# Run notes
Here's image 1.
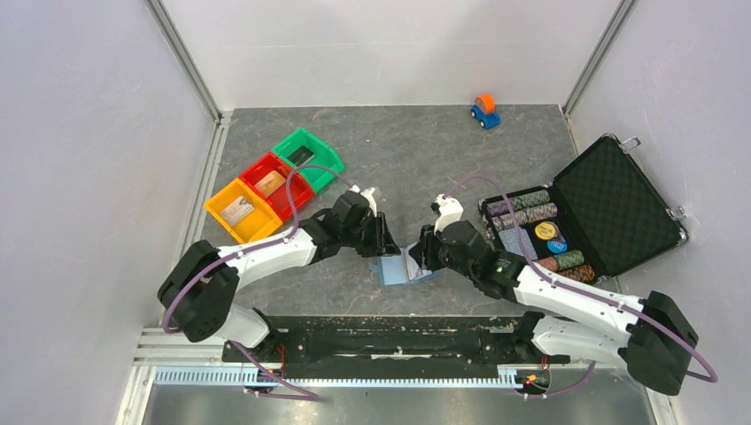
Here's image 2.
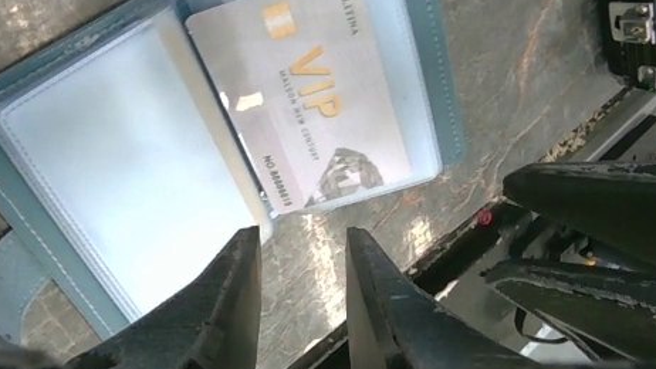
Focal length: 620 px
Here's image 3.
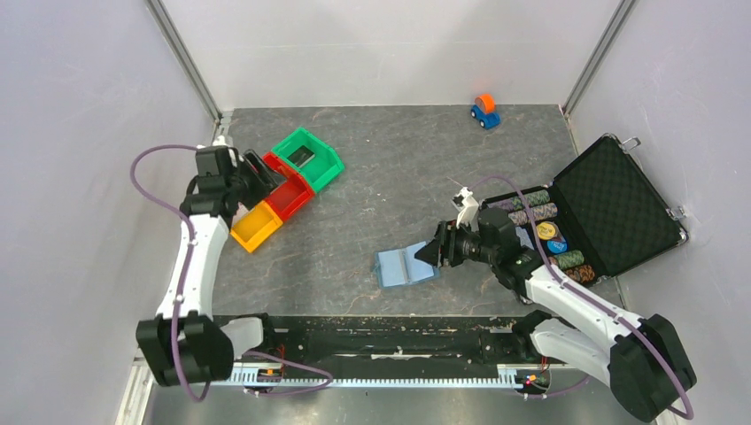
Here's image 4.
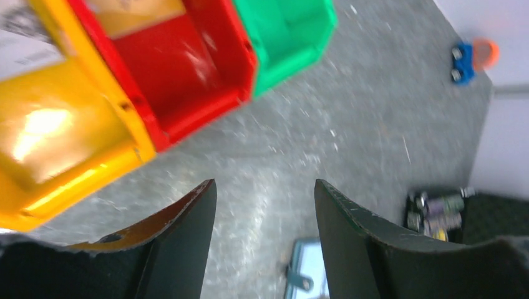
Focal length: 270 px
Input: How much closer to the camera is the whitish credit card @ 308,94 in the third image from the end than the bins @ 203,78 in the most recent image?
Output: 10.2 centimetres
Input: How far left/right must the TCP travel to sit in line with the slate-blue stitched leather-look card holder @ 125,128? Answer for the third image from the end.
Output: 5.3 centimetres left
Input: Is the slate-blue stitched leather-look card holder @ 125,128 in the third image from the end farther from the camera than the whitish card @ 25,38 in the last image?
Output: No
